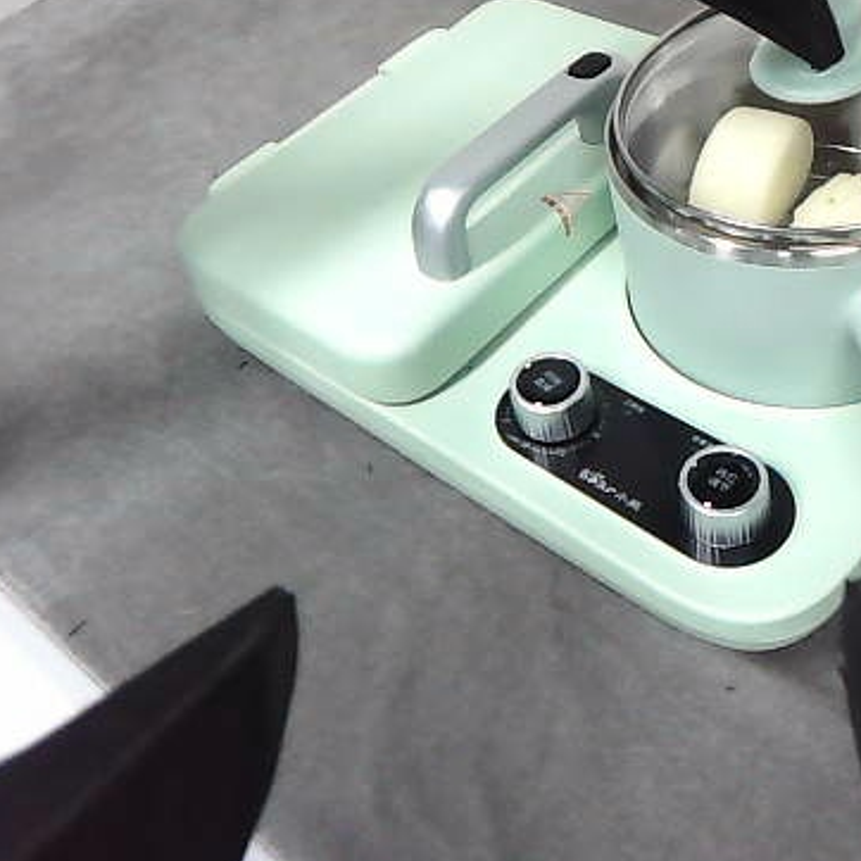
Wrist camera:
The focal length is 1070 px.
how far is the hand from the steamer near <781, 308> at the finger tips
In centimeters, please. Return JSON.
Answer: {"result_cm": 27.8}
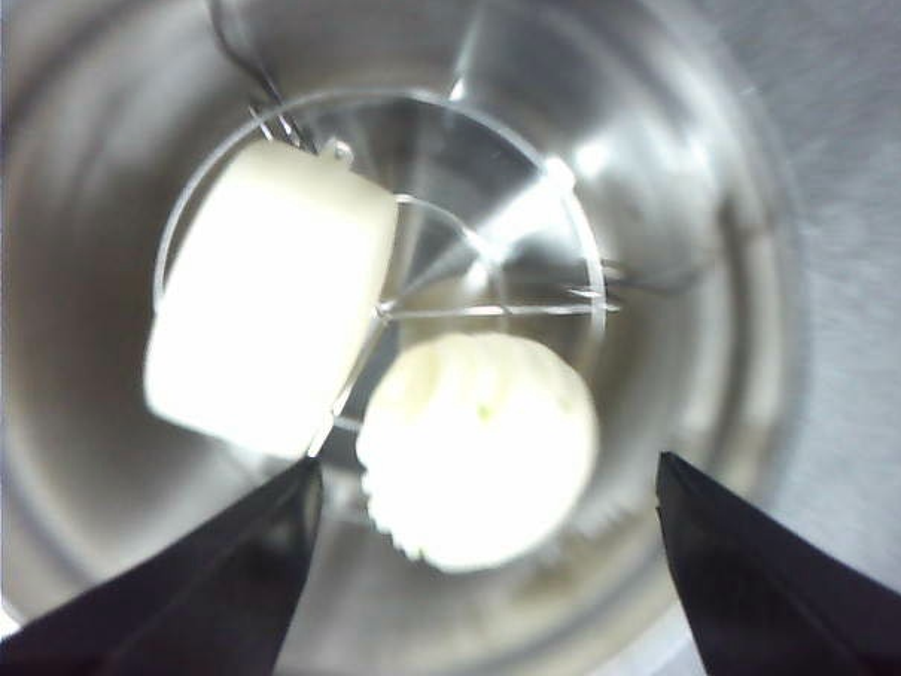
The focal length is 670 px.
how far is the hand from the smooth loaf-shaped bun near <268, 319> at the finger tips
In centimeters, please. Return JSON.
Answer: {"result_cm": 5.4}
